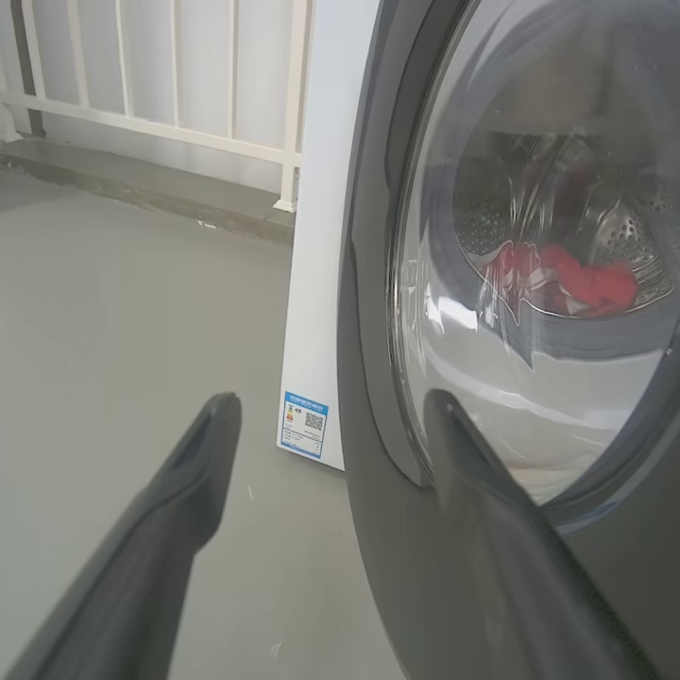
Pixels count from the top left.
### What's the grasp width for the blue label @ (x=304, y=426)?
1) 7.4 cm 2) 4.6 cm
1)

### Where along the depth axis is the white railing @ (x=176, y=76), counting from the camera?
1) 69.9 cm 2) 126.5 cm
2)

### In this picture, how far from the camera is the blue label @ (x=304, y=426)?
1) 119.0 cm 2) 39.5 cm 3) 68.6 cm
3)

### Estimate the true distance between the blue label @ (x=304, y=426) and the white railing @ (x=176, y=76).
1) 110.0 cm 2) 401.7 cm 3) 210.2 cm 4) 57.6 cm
1)

